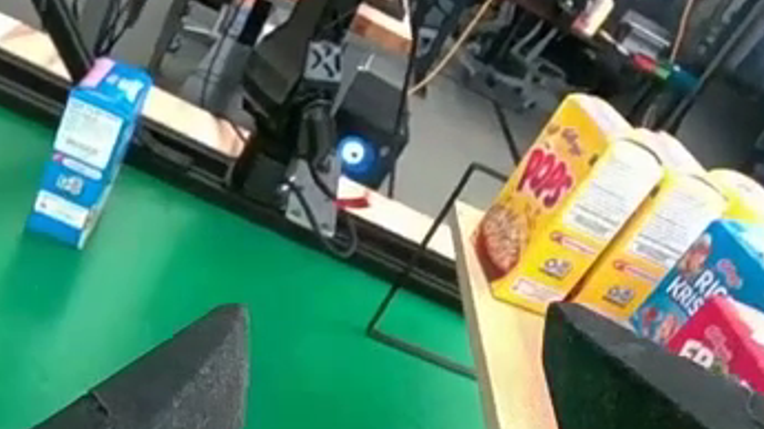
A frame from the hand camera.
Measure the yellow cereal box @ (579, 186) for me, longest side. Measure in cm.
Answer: Approx. 13.1 centimetres
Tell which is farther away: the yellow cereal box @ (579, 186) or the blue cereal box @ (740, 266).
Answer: The yellow cereal box
